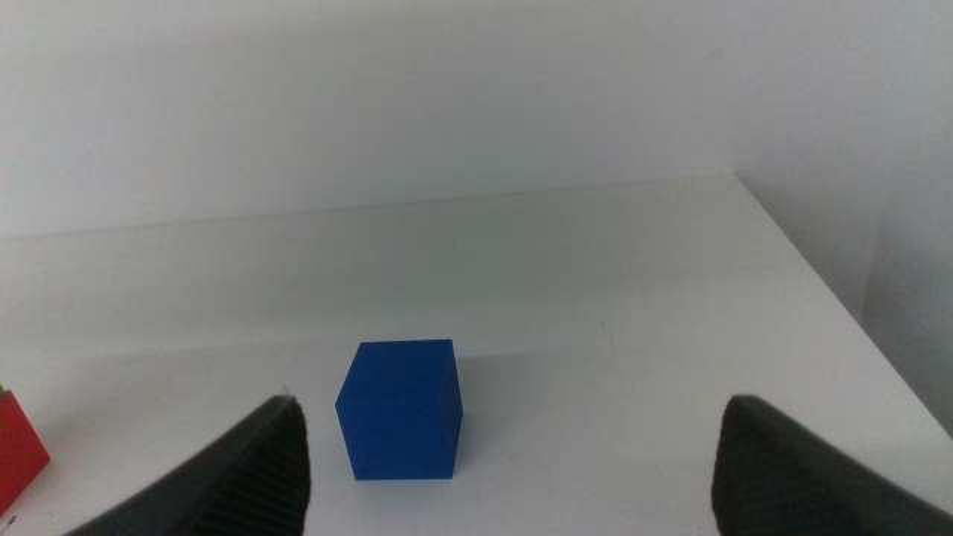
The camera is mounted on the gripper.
> What's the approach-axis offset to the blue cube at (398,407) from the fingertips, in cm?
16.6 centimetres in the pointing direction.
> In the wrist camera image, what side-to-side and up-down translation aligns the tool tip with the red cube at (24,459), in cm?
Go 24.6 centimetres left and 14.6 centimetres down.
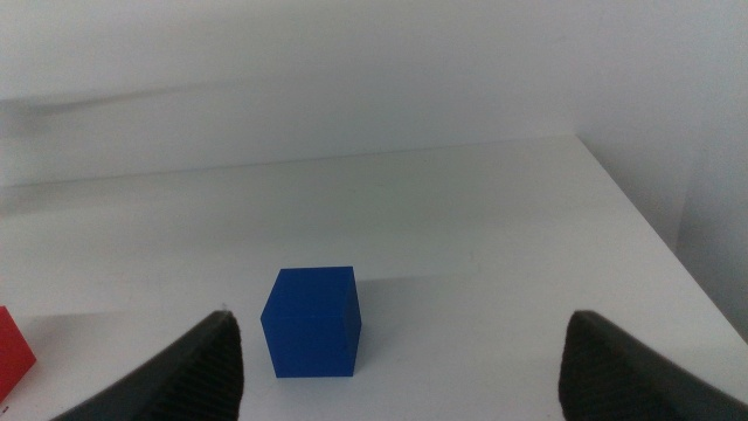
> What's the approach-axis offset to the blue cube at (310,319) from the fingertips, in cm?
16.5 centimetres in the pointing direction.
> In the wrist camera image, what side-to-side and up-down translation aligns the tool tip with the red cube at (16,357), in cm?
Go 24.7 centimetres left and 14.3 centimetres down.
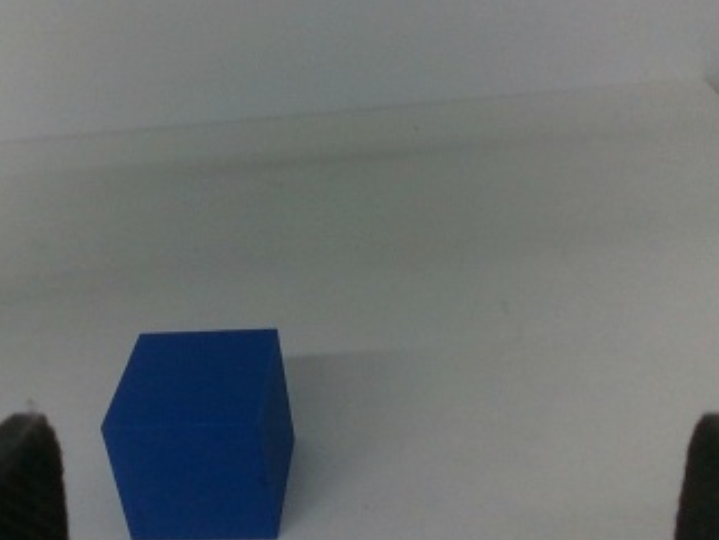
> What's the approach-axis offset to the blue cube from the fingertips, in cm?
16.8 centimetres in the pointing direction.
